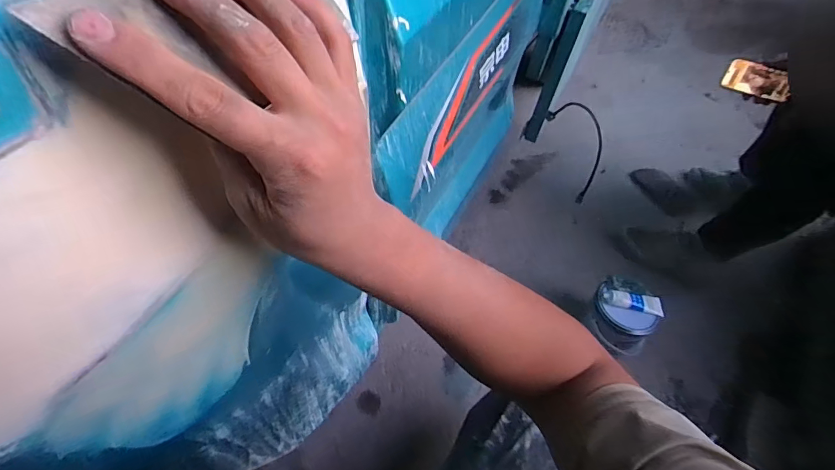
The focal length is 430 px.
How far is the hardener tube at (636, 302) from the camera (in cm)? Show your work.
Opposite edges: (602, 295), (662, 307)
Actual span ~ 14.9 cm
Span in pixels = sqrt((662 - 602)**2 + (307 - 295)**2) = 61 px
Depth = focal length * actual span / span in pixels = 430 * 14.9 / 61 = 105.0 cm
